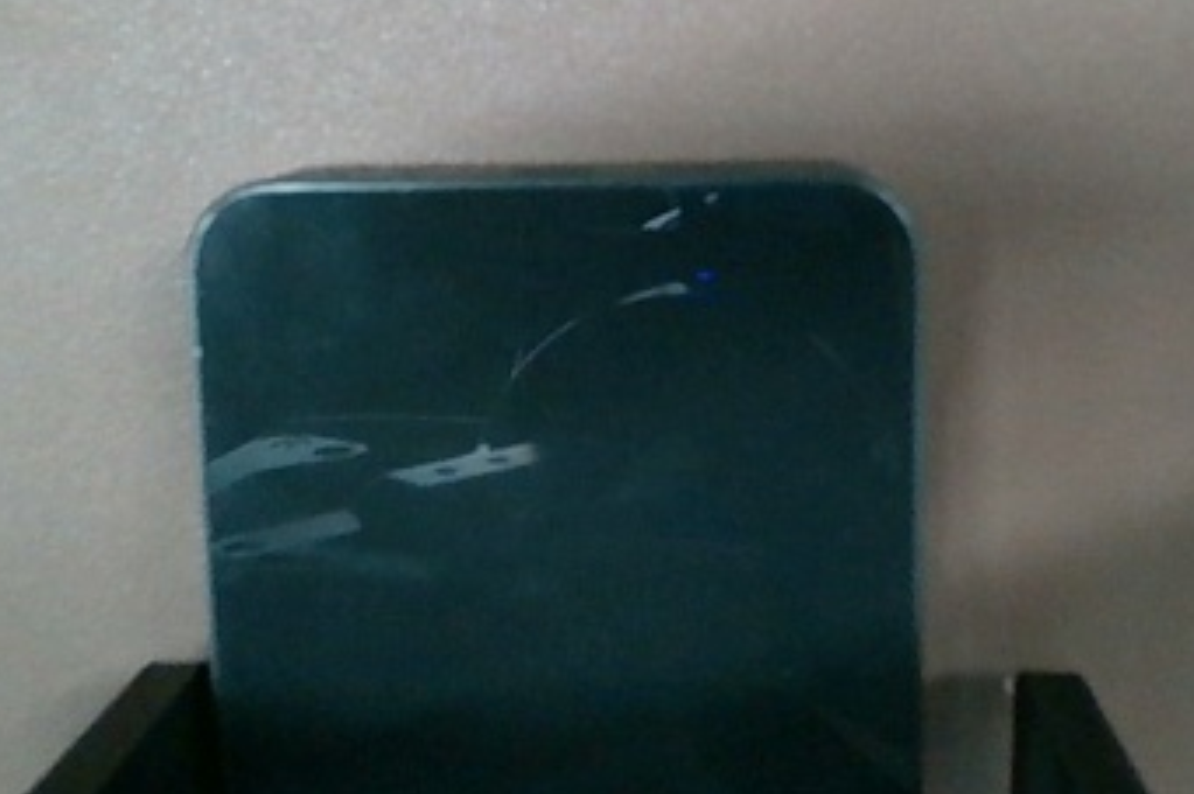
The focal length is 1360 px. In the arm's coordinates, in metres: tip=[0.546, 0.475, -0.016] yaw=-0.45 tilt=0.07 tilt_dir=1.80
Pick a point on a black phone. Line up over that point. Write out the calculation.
Black phone: pixel (565, 571)
Where the gripper would land: (627, 704)
Gap right in the picture ≈ -0.003 m
Gap up in the picture ≈ 0.025 m
Picture right, in the arm's axes = (cos(yaw), sin(yaw)) = (cos(-0.45), sin(-0.45)) = (0.900, -0.435)
Picture up, in the arm's axes = (-sin(yaw), cos(yaw)) = (0.435, 0.900)
Move = gap right × picture right + gap up × picture up = -0.003 × (0.900, -0.435) + 0.025 × (0.435, 0.900) = (0.008, 0.024) m
New position = tip + move = (0.546, 0.475) + (0.008, 0.024) = (0.554, 0.499) m
Distance to move = √(0.008² + 0.024²) = 0.025 m
Lined up to begin with (within 0.02 m)? 0.025 ≥ 0.02, so no
